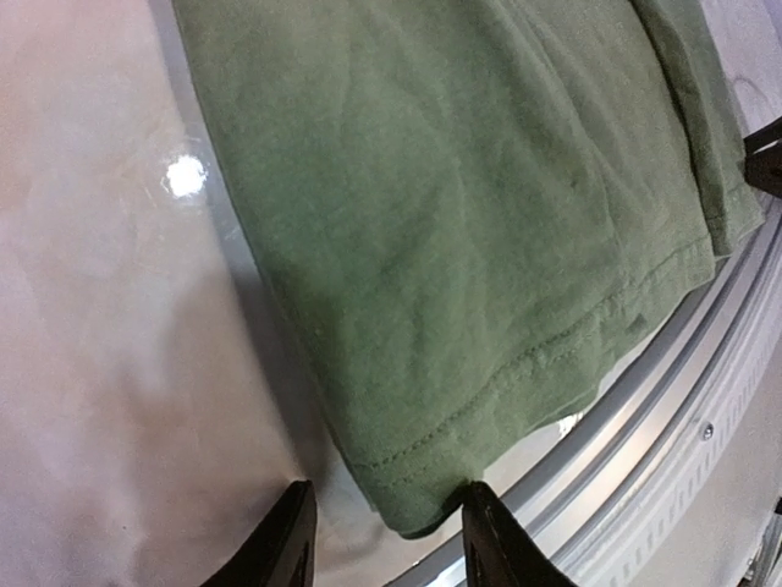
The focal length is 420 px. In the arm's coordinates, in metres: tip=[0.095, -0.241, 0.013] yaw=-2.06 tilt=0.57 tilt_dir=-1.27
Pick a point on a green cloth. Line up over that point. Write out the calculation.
Green cloth: at (482, 190)
Where the gripper would land: (389, 502)
Offset right in the image ≈ 0.026 m
Offset up in the image ≈ 0.076 m
Image right, in the arm's axes = (cos(yaw), sin(yaw)) = (cos(-2.06), sin(-2.06)) = (-0.470, -0.883)
Image up, in the arm's axes = (-sin(yaw), cos(yaw)) = (0.883, -0.470)
Move = offset right × image right + offset up × image up = 0.026 × (-0.470, -0.883) + 0.076 × (0.883, -0.470) = (0.055, -0.059) m
New position = tip + move = (0.095, -0.241) + (0.055, -0.059) = (0.150, -0.300) m
Distance to move = √(0.055² + (-0.059)²) = 0.081 m
Lined up already (within 0.02 m)? 0.081 ≥ 0.02, so no
